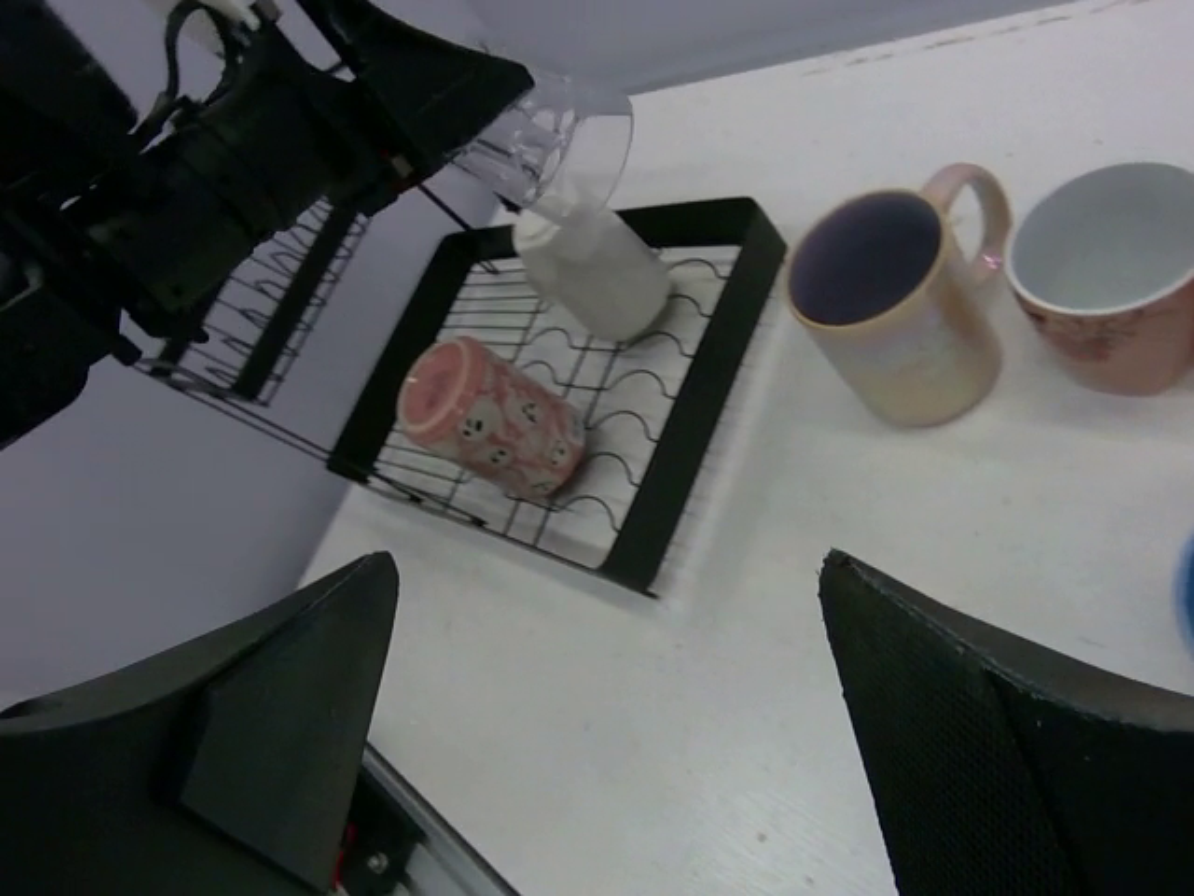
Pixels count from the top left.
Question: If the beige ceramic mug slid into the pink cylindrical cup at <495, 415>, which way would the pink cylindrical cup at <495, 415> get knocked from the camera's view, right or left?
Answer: Left.

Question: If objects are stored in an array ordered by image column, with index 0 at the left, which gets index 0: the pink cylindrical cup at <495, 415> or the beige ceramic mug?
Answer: The pink cylindrical cup.

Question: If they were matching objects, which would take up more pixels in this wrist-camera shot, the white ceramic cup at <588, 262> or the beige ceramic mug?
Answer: The beige ceramic mug.

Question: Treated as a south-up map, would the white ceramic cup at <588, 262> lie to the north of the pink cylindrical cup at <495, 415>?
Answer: No.

